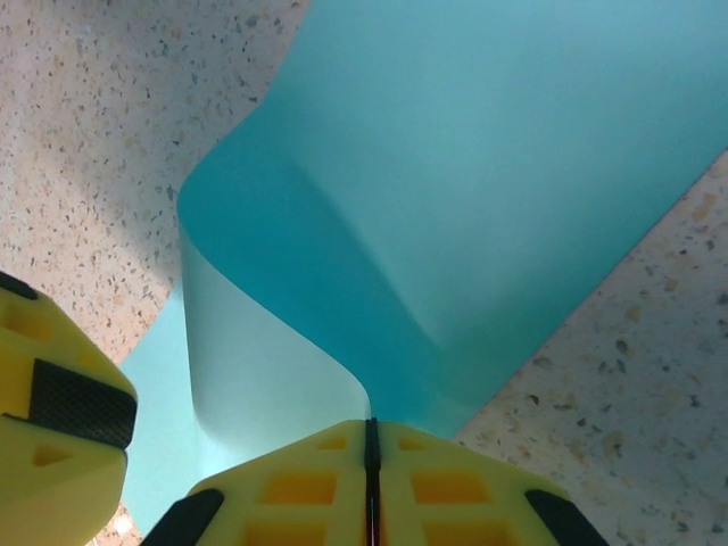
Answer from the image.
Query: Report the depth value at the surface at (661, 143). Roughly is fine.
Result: 8cm
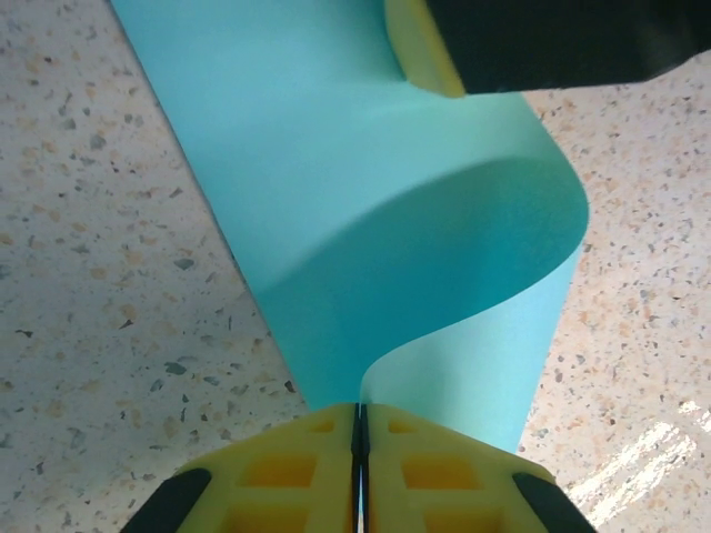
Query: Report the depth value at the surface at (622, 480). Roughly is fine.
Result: 15cm
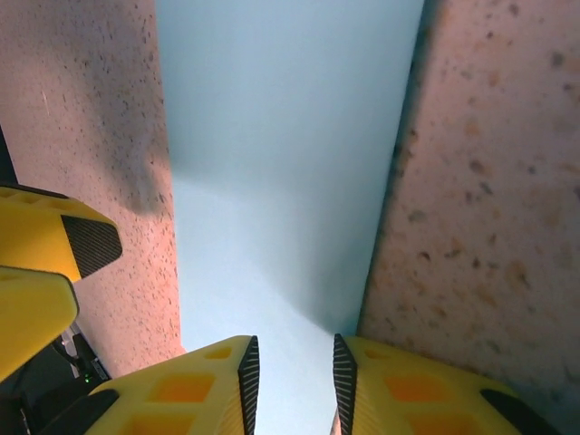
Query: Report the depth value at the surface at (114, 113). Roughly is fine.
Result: 17cm
